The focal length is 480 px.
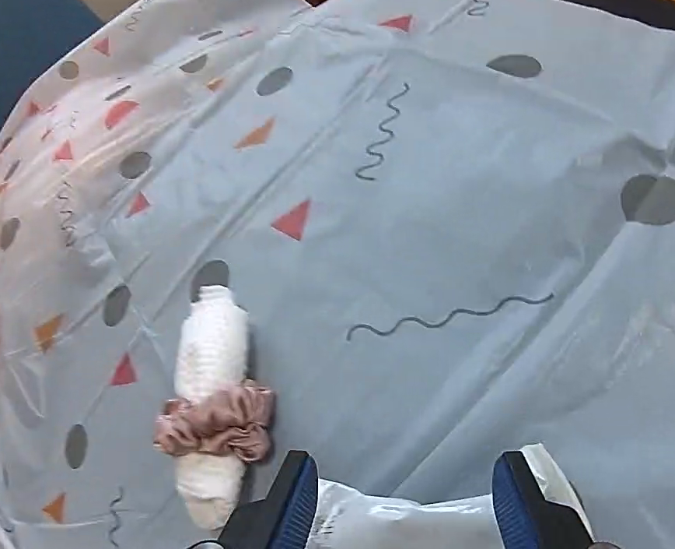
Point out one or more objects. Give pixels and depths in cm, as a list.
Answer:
- pink scrunchie [213,406]: 18.8 cm

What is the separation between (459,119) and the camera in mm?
242

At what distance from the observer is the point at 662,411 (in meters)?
0.132

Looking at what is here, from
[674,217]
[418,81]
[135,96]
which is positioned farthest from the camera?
[135,96]

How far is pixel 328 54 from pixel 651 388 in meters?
0.303

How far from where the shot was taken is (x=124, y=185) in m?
0.386

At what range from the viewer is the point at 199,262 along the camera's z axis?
0.291 m

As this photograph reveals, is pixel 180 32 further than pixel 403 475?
Yes

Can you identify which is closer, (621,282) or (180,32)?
(621,282)

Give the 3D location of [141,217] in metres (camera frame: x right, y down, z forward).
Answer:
(-0.153, -0.047, 0.350)

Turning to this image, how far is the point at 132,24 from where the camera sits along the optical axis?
545 mm

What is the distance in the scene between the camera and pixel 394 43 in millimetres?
301

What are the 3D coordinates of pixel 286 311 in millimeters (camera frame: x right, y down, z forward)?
(-25, 18, 237)

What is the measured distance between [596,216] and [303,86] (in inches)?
8.94

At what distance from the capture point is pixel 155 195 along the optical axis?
0.355 metres

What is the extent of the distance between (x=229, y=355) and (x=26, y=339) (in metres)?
0.243

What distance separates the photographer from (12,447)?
296 millimetres

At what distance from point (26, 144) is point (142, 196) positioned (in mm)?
296
